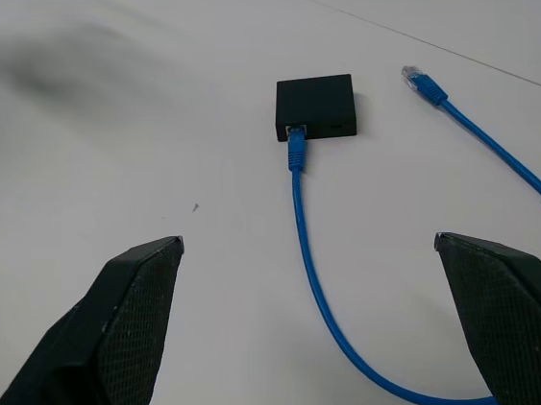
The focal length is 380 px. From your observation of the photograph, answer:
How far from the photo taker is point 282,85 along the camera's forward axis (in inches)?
10.63

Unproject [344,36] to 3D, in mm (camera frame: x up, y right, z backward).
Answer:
(139, 62, -320)

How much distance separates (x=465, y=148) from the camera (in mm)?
240

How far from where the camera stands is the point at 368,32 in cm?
31.9

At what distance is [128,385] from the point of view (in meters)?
0.066

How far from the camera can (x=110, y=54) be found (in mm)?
367

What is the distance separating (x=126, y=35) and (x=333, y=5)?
8.03 inches

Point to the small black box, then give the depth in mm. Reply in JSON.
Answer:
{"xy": [317, 106], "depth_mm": 254}

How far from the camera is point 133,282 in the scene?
0.070 metres

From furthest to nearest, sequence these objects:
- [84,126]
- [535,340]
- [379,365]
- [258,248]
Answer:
1. [84,126]
2. [258,248]
3. [379,365]
4. [535,340]

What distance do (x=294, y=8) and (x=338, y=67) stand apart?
101 mm

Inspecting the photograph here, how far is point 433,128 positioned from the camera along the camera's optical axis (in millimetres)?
253

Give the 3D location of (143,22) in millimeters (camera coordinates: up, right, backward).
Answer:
(183, -129, -388)

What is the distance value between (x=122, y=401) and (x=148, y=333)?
1.4 cm

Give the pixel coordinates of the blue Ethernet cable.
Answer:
(302, 224)

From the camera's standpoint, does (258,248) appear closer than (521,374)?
No

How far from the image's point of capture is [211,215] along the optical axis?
0.781ft

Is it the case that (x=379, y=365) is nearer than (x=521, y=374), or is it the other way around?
(x=521, y=374)
